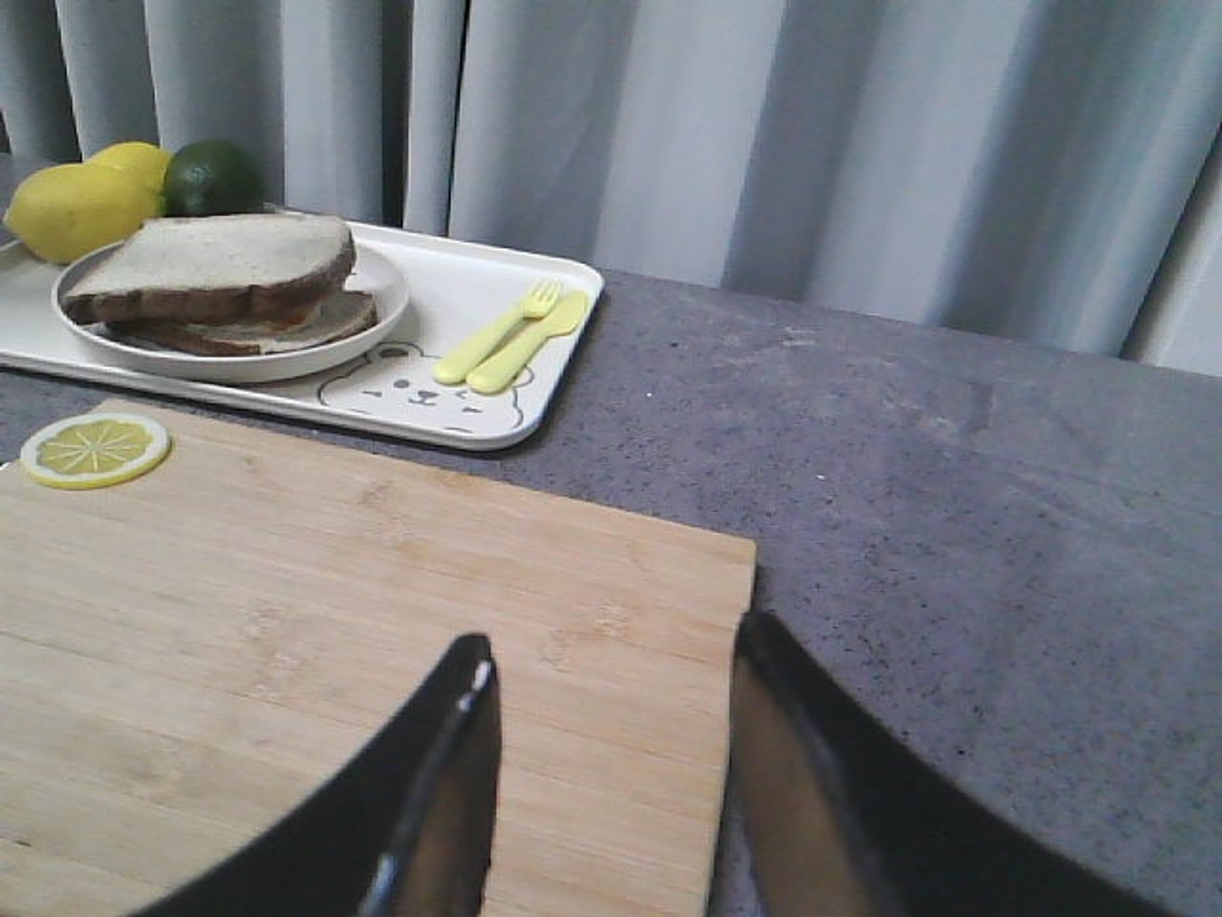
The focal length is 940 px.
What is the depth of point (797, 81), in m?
0.671
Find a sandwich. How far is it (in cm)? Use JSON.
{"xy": [249, 285], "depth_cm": 50.9}
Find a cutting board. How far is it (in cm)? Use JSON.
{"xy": [218, 619], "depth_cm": 35.0}
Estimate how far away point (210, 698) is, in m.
0.320
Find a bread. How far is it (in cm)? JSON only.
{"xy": [346, 314], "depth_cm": 56.1}
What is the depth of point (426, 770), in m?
0.081
